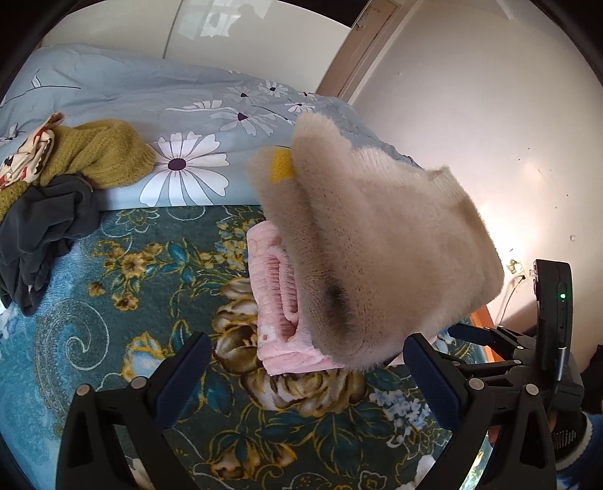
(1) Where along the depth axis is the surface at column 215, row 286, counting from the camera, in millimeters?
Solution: 300 millimeters
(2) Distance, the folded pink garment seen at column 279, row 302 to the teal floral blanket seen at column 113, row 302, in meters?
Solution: 0.225 meters
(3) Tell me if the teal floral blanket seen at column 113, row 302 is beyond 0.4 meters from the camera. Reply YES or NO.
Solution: NO
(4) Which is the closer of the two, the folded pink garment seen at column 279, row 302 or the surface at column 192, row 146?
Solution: The folded pink garment seen at column 279, row 302
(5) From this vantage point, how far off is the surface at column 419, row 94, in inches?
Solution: 64.2 inches
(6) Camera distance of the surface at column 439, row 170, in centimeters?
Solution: 29.6 centimeters
